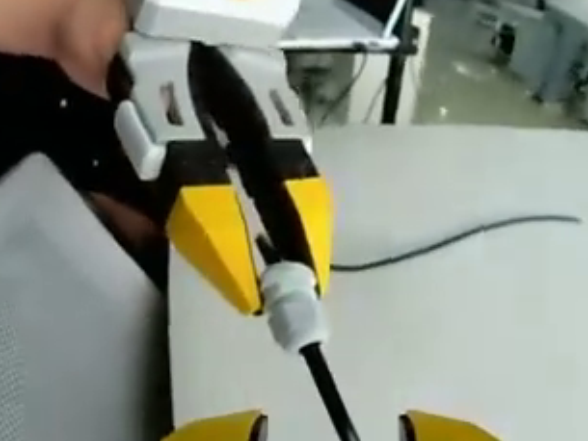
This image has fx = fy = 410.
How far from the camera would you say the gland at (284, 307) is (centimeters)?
12.2
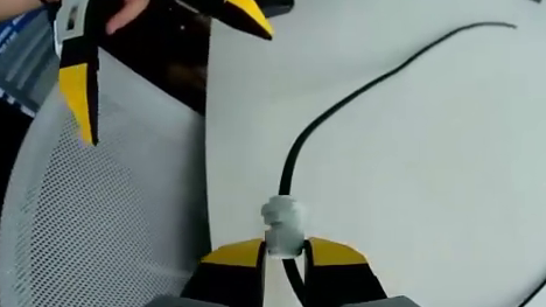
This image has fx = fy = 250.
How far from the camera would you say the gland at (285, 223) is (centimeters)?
10.9
